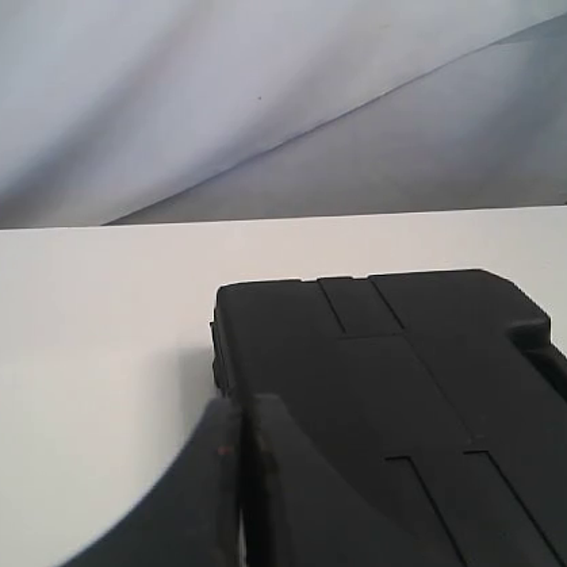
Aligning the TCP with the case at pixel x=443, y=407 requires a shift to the right.
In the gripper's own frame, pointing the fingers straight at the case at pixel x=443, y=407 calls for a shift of 10.2 centimeters to the right and 10.0 centimeters down.
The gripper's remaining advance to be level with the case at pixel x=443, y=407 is 19.5 centimeters.
